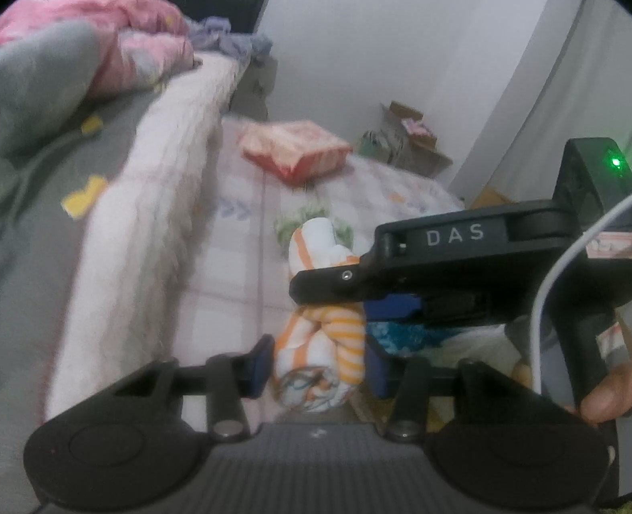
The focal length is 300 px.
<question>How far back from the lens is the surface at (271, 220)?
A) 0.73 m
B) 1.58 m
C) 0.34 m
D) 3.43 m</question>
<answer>C</answer>
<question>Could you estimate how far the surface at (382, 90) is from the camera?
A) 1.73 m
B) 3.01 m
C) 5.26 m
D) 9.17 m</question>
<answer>A</answer>
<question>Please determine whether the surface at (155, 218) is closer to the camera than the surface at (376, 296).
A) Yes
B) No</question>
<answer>B</answer>
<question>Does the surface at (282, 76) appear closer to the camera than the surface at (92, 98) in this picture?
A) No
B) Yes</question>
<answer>A</answer>
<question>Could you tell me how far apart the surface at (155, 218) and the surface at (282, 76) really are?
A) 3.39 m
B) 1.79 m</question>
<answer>B</answer>
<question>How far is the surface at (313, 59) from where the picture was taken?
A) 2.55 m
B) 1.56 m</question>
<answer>B</answer>
